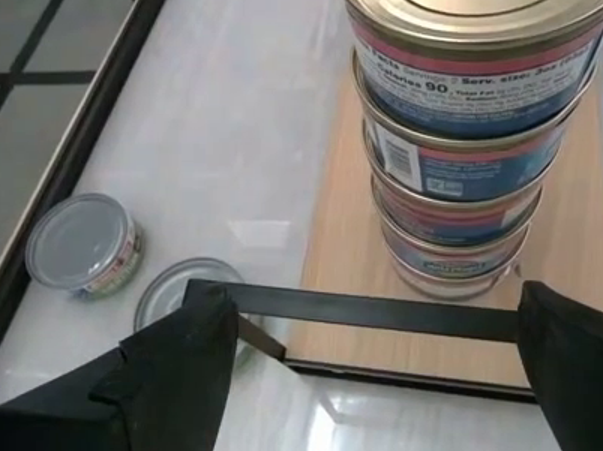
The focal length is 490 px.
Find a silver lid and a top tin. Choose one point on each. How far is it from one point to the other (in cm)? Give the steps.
Silver lid: pixel (80, 234), depth ≈ 40.5 cm
Top tin: pixel (473, 0), depth ≈ 13.4 cm
Offset across the image ≈ 25.9 cm
Depth offset = 40.5 − 13.4 = 27.1 cm
Total distance = √(offset across the image² + depth offset²) = √(25.9² + 27.1²) = 37.5 cm
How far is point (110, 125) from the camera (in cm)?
51.6
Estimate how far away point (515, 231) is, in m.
0.235
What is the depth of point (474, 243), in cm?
23.0
